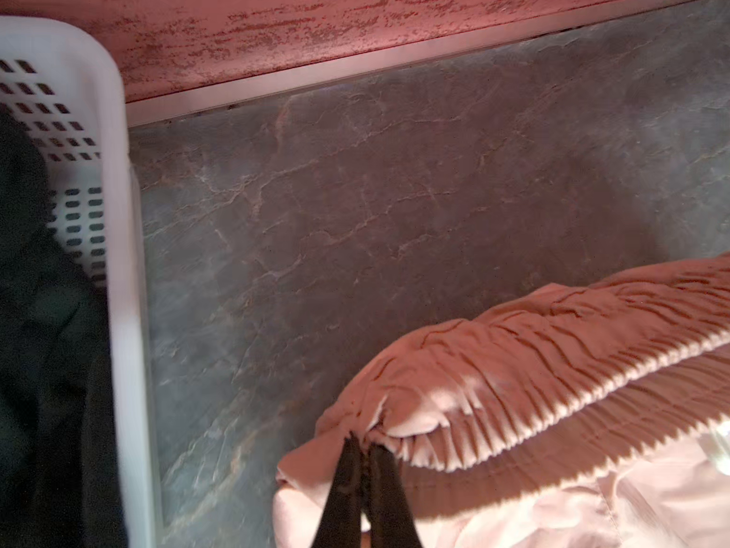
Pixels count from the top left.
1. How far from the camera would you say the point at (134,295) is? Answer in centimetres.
16.5 centimetres
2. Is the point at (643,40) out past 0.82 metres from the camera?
No
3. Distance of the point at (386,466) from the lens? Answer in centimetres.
7.9 centimetres
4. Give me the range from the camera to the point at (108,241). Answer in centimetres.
16.4 centimetres
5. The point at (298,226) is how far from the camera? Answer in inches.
11.4 inches
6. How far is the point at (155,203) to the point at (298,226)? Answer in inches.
4.7 inches
